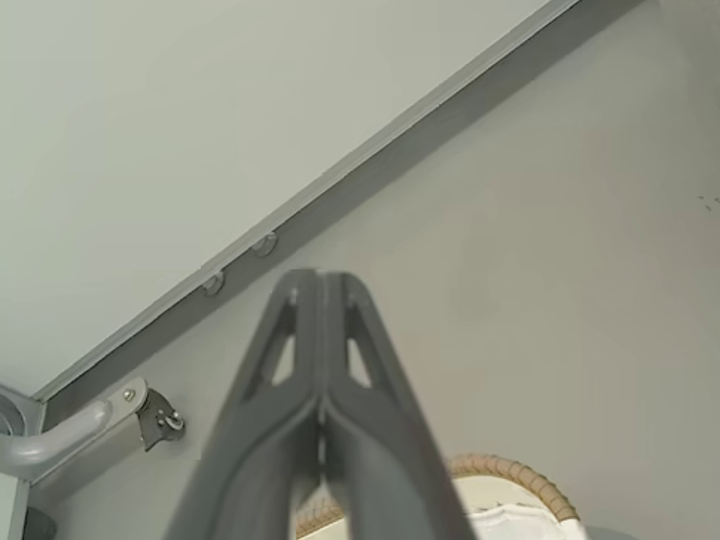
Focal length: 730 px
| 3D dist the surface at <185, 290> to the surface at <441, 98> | 38.2 centimetres |
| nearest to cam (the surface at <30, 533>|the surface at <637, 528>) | The surface at <637, 528> |
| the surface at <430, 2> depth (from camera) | 69.1 centimetres |
